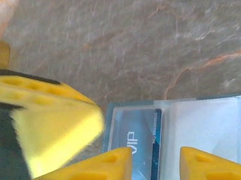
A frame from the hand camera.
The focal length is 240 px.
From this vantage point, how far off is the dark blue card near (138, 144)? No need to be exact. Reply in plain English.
The depth of the dark blue card near (138, 144) is 0.22m.

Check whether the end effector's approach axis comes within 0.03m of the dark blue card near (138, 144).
Nope

